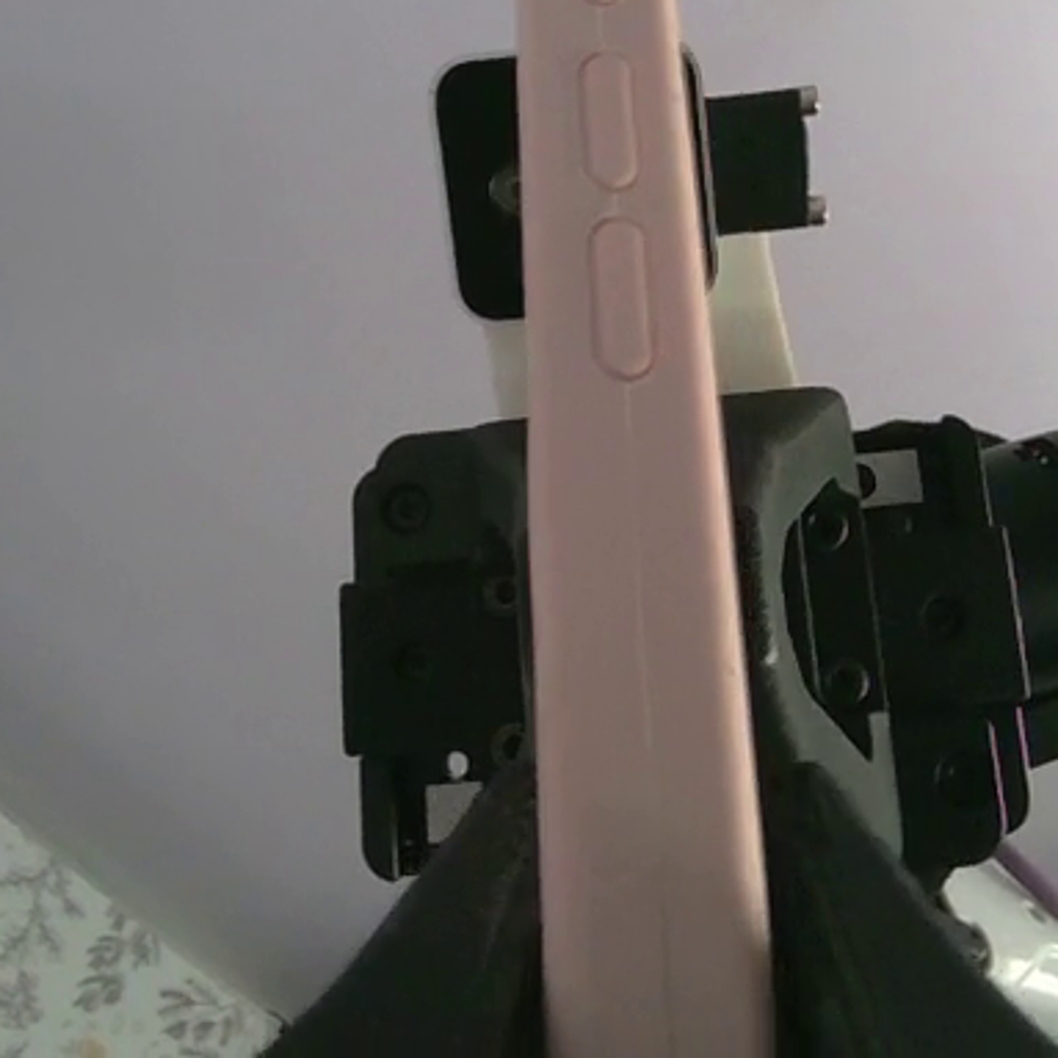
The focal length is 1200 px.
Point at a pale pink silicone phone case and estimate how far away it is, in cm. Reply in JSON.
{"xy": [642, 727], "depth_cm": 7.0}
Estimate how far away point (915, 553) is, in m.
0.189
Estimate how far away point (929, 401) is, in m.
0.617
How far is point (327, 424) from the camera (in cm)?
61.5
